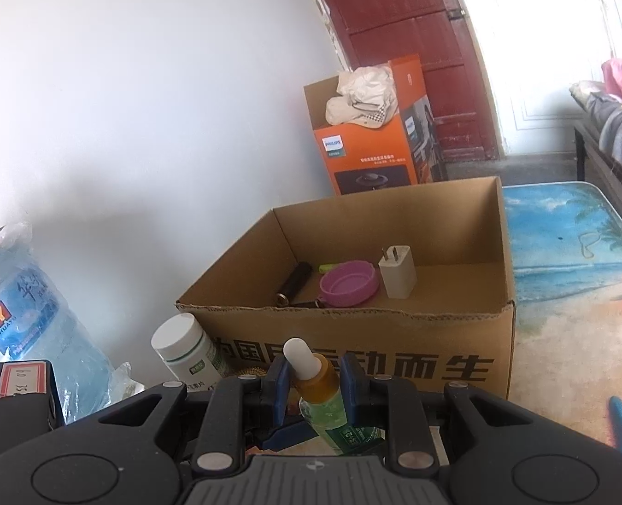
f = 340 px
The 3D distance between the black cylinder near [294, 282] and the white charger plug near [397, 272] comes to 157 mm.
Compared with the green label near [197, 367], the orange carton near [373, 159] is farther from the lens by 1070 mm.
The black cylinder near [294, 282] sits 465 mm from the camera.
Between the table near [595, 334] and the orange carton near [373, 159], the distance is 1216 mm.
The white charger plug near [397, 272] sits 360 mm from the camera.
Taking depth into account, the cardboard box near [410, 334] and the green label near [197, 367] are 191 mm apart.
